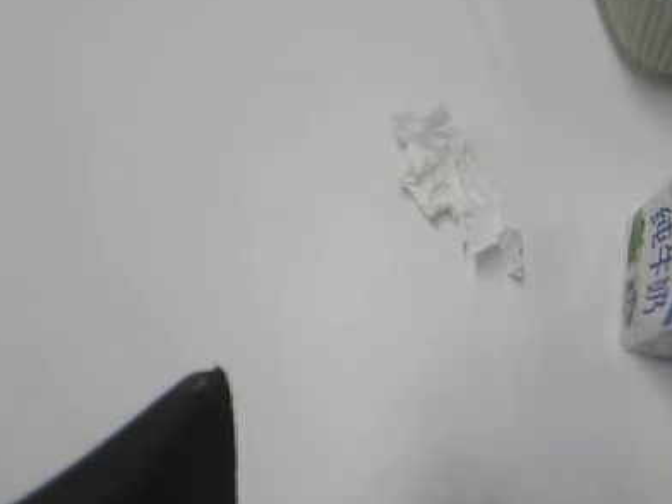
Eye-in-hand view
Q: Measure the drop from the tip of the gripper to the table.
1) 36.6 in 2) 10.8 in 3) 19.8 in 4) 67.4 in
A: 2)
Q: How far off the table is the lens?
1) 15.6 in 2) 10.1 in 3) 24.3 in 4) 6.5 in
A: 1)
